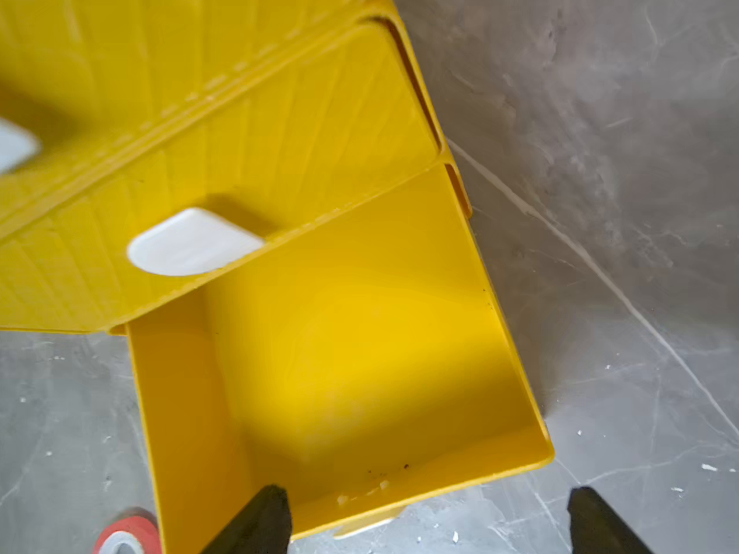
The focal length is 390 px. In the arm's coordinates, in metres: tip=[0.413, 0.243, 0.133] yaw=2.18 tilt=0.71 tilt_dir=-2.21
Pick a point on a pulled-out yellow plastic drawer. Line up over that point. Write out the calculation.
Pulled-out yellow plastic drawer: at (332, 377)
Spot straight below the gripper: (480, 432)
Error right in the picture ≈ -0.087 m
Error up in the picture ≈ 0.026 m
Picture right, in the arm's axes = (cos(yaw), sin(yaw)) = (cos(2.18), sin(2.18)) = (-0.572, 0.820)
Picture up, in the arm's axes = (-sin(yaw), cos(yaw)) = (-0.820, -0.572)
Move = error right · picture right + error up · picture up = -0.087 · (-0.572, 0.820) + 0.026 · (-0.820, -0.572) = (0.028, -0.086) m
New position = tip + move = (0.413, 0.243) + (0.028, -0.086) = (0.441, 0.157) m
Length of the move = √(0.028² + (-0.086)²) = 0.090 m
Already lined up (within 0.02 m)? 0.090 ≥ 0.02, so no
